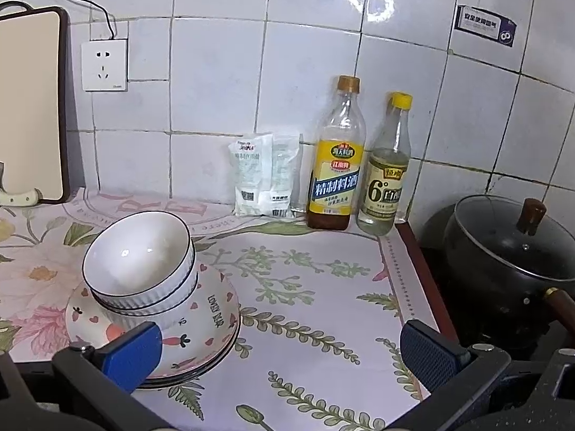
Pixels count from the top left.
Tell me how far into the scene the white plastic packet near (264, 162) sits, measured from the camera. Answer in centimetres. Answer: The camera is 64.6cm from the white plastic packet near (264, 162).
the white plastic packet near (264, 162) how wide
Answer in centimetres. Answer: Roughly 10.3cm.
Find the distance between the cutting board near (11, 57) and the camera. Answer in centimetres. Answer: Roughly 53.3cm from the viewpoint.
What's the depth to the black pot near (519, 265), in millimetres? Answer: I'd estimate 492mm.
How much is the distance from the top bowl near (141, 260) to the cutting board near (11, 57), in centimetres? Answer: About 50.1cm, straight-line.
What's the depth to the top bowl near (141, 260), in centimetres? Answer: It's about 40.8cm away.
